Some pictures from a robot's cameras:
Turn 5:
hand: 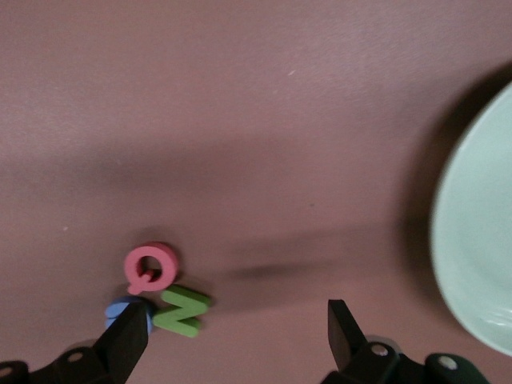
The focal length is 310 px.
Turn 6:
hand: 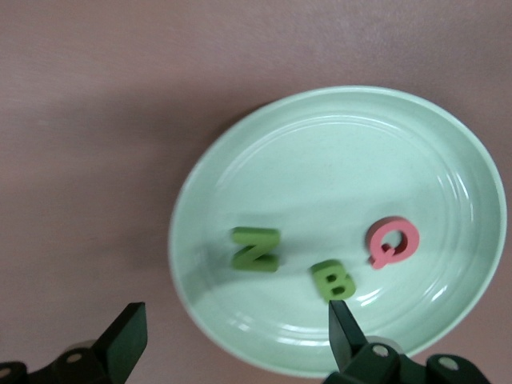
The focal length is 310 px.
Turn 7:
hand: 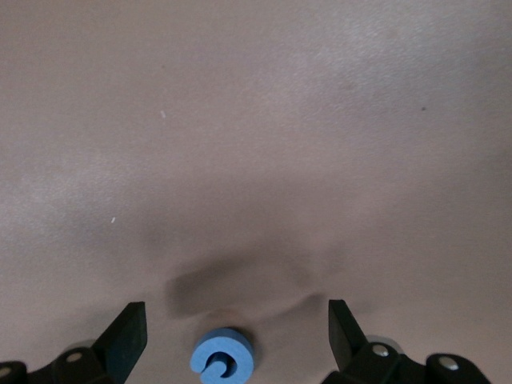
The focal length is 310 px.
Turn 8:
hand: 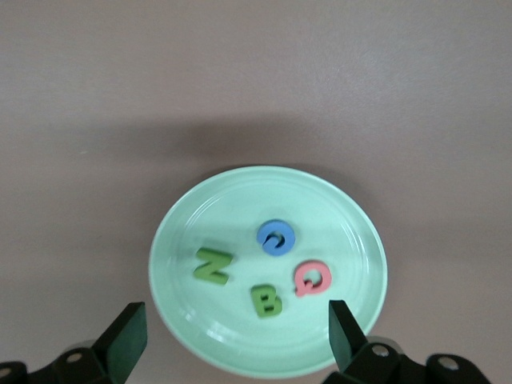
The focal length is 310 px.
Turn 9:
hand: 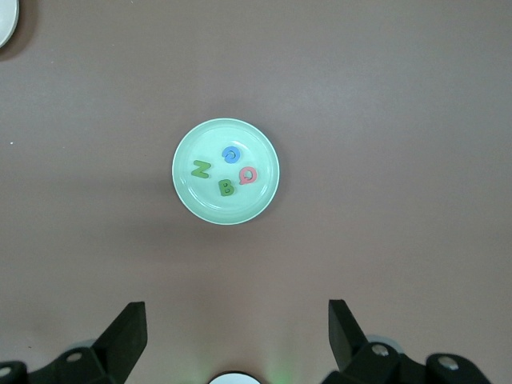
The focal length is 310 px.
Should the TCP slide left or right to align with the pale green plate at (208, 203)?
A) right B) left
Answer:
B
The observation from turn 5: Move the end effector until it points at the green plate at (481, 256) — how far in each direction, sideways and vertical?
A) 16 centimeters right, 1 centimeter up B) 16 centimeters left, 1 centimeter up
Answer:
A
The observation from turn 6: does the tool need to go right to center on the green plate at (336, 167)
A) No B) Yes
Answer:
B
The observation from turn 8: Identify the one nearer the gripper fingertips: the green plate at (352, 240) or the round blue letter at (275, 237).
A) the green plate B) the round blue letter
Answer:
B
